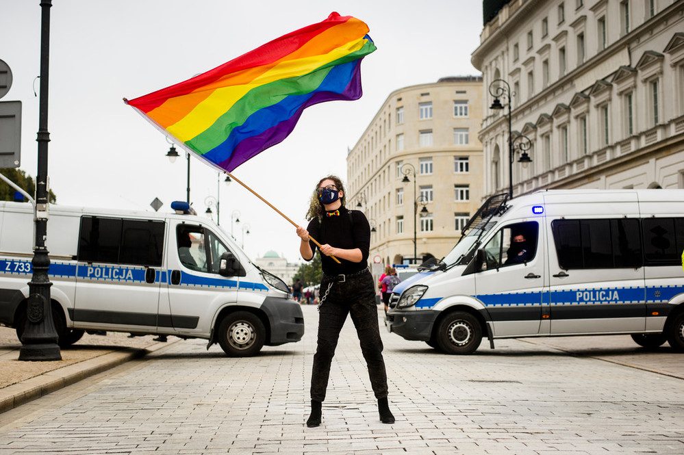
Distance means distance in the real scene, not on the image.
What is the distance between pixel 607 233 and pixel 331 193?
1015cm

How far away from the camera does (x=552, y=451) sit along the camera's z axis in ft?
19.9

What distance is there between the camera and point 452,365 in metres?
13.5

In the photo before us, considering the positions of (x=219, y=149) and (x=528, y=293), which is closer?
(x=219, y=149)

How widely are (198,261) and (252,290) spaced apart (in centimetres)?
106

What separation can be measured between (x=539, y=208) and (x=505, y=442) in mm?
10021

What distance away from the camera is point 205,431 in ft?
23.3

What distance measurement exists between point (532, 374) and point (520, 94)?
144ft

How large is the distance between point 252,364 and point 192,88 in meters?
5.61

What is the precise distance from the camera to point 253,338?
15.1 meters

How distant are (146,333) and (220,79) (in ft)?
23.3

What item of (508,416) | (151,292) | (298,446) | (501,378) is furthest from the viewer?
(151,292)

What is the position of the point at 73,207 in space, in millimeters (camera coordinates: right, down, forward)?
(-4578, -339, 15398)

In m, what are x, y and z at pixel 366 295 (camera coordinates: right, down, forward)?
(0.20, 0.54, 7.17)

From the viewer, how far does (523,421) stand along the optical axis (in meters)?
7.42

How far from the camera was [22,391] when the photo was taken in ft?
29.2

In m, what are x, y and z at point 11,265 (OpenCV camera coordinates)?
(-5.50, 0.64, 15.05)

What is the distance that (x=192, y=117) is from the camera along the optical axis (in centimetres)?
906

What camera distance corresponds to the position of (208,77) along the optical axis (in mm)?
9195

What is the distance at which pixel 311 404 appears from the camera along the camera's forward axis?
7.15m

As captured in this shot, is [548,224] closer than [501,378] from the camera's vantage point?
No

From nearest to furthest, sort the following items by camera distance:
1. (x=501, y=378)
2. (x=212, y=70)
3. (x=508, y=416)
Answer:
(x=508, y=416) → (x=212, y=70) → (x=501, y=378)

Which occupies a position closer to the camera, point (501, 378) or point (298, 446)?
point (298, 446)
